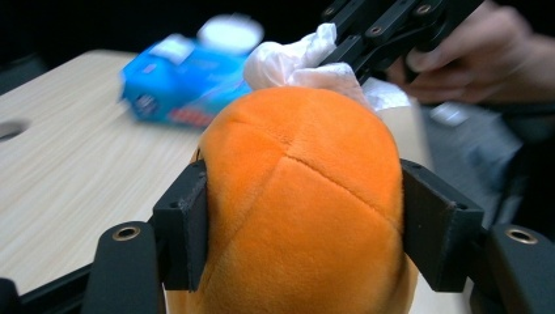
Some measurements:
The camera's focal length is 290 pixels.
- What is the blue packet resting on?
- The light wooden table
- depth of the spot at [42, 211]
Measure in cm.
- 26.7 cm.
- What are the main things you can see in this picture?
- Orange plush object, black grippers, white wipe or tissue, blue packet, wooden table, a hand
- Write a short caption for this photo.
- A black gripper holds a soft orange plush object while another gripper holds a crumpled white wipe against it.
